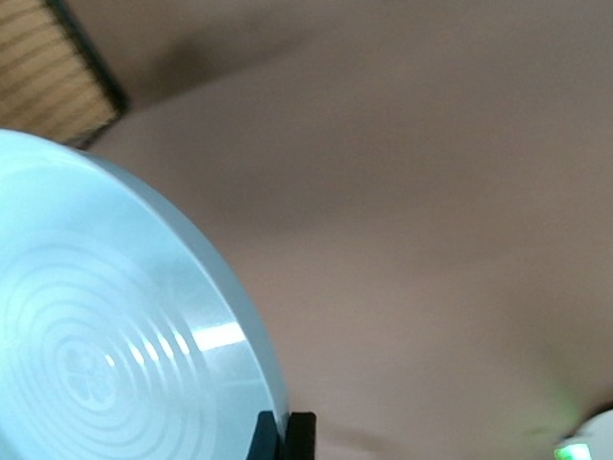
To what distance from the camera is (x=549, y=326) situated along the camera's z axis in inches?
21.19

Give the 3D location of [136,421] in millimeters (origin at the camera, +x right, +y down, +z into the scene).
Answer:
(-62, 70, 189)

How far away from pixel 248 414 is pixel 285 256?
0.386 m

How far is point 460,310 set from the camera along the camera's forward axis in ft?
1.796

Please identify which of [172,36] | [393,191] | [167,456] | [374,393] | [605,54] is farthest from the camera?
[374,393]

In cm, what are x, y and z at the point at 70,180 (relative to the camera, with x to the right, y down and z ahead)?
(-7.3, -1.5, 16.2)

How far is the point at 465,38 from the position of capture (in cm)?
38.7

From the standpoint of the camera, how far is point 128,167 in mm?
517

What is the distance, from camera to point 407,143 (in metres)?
0.445

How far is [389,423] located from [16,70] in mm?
587

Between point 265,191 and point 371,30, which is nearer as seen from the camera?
point 371,30

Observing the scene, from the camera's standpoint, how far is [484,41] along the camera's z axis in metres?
0.385

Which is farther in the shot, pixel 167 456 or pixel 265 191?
pixel 265 191

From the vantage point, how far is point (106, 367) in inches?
7.35

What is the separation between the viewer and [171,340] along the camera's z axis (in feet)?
0.564

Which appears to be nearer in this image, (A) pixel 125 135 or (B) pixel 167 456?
(B) pixel 167 456

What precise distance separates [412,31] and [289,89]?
4.27 inches

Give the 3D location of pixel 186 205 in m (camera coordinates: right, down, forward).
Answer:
(-0.122, -0.025, 0.532)

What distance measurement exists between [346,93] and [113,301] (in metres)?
0.304

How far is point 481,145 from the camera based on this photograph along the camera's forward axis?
1.423ft

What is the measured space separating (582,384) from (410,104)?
0.396 meters

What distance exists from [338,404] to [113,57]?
1.620ft

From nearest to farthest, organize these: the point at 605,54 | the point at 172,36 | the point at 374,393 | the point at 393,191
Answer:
the point at 605,54
the point at 172,36
the point at 393,191
the point at 374,393
